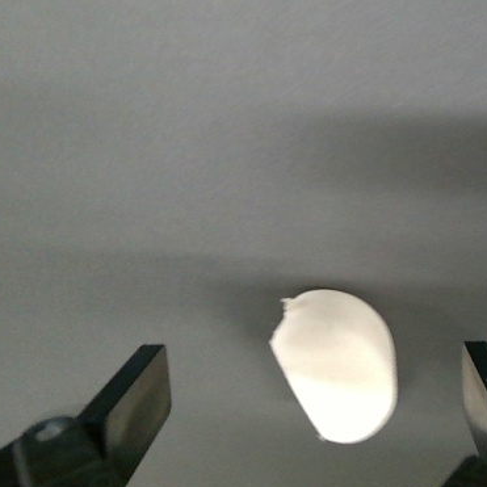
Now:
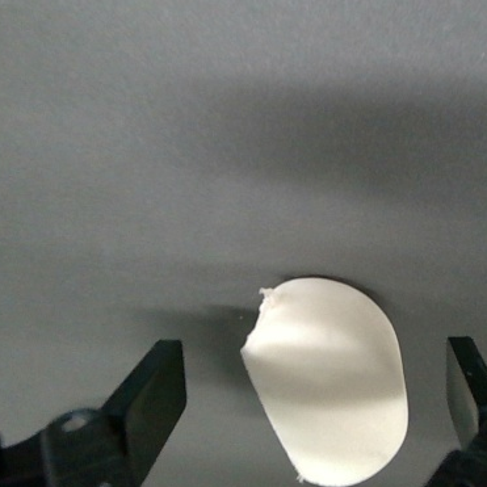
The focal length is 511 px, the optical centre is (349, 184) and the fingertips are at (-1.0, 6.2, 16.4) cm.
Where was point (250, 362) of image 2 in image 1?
[276, 350]
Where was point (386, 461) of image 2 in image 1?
[383, 424]
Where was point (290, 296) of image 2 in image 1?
[308, 303]
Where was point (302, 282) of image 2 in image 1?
[317, 293]
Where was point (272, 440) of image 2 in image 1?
[296, 406]
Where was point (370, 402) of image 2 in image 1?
[372, 380]
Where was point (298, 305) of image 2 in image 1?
[314, 310]
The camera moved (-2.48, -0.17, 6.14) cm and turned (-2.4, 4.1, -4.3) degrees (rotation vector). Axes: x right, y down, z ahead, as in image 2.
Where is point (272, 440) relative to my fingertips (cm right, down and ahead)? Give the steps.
In image 1: (296, 406)
Lens distortion: small
Without the rotation = (296, 406) rotated by (2.4, -4.1, 4.3) degrees = (244, 377)
Parallax in y = 377 − 440 = -63 px
Pixels from centre = 377 − 184 = 193 px
Depth = (focal length × move down − pixels from centre × move ahead) / parallax = (511 × (-0.17) − 193 × 6.14) / (-63) = (-86.87 − 1185.02) / (-63) = -1271.89 / (-63) = 20.2 cm
Right of the camera = (x − centre x) × depth / focal length = (272 − 349) × 20.2 / 511 = -3.0 cm
Down from the camera = (y − centre y) × depth / focal length = (440 − 184) × 20.2 / 511 = 10.1 cm
From the fingertips = (right, down, depth) − fingertips = (-3.0, 10.1, 20.2) − (-1.0, 6.2, 16.4) = (-2.0, 3.9, 3.8) cm
Between the fingers? no
